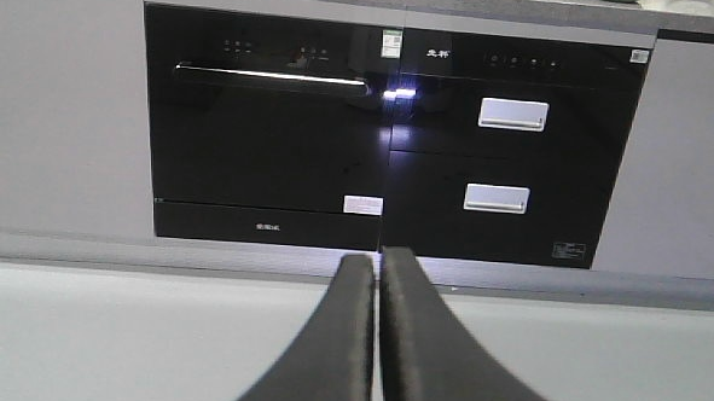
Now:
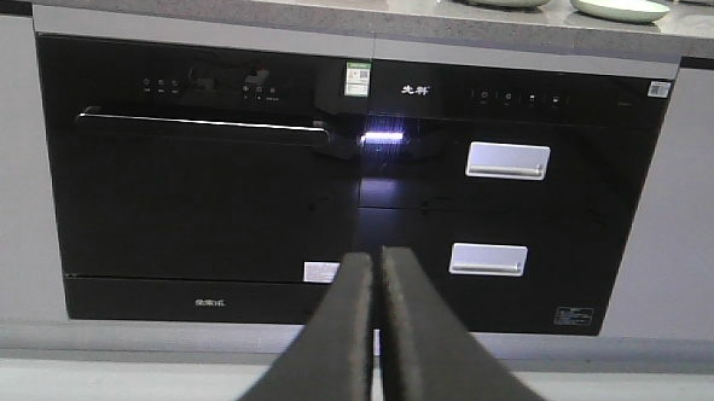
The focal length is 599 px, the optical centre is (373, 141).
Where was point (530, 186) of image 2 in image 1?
[532, 137]
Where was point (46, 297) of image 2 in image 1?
[138, 218]
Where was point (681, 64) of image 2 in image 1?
[658, 35]
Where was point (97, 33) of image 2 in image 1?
[191, 3]
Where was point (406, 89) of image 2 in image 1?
[431, 53]
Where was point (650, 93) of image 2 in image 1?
[632, 59]
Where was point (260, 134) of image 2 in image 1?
[314, 86]
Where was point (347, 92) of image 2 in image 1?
[383, 54]
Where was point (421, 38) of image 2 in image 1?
[443, 10]
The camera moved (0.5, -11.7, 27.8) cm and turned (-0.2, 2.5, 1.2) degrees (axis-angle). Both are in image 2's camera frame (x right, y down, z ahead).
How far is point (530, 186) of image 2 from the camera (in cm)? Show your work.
In image 1: (532, 137)
Lens distortion: small
With the camera's turn undone = (532, 137) rotated by (0.2, -2.5, -1.2) degrees = (504, 132)
Shift in y = 132 - 186 = -54 px
Pixels from centre = 132 - 141 = -9 px
Depth = (focal length · move down - pixels from centre · move ahead) / shift = (599 · (-11.7) - (-9) · 27.8) / (-54) = (-7008.3 - (-250.2)) / (-54) = -6758.1 / (-54) = 125.2 cm
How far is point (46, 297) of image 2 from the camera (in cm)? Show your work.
In image 1: (138, 218)
Lens distortion: small
With the camera's turn undone = (138, 218) rotated by (0.2, -2.5, -1.2) degrees = (109, 223)
Shift in y = 223 - 297 = -74 px
Pixels from centre = 223 - 141 = 82 px
Depth = (focal length · move down - pixels from centre · move ahead) / shift = (599 · (-11.7) - 82 · 27.8) / (-74) = (-7008.3 - 2279.6) / (-74) = -9287.9 / (-74) = 125.5 cm
